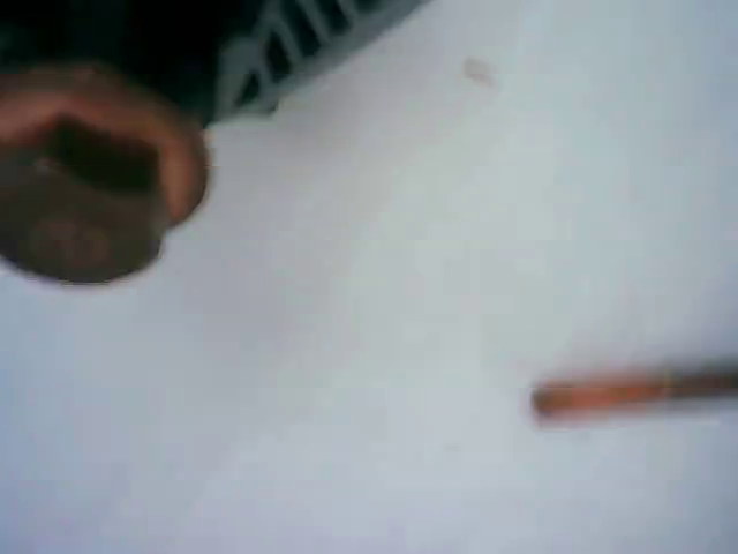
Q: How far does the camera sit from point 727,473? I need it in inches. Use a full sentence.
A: In this image, the depth of point 727,473 is roughly 7.8 in.
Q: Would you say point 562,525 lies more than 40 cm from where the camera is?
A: No.
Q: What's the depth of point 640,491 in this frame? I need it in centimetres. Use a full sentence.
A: The z-distance from the camera to point 640,491 is 19.9 cm.
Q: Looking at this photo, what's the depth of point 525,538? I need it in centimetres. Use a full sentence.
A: Looking through the camera, point 525,538 is about 19.5 cm away.
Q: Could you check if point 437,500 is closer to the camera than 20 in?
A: Yes.
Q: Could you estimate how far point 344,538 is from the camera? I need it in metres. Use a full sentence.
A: Measured from the camera, point 344,538 is 0.201 m away.
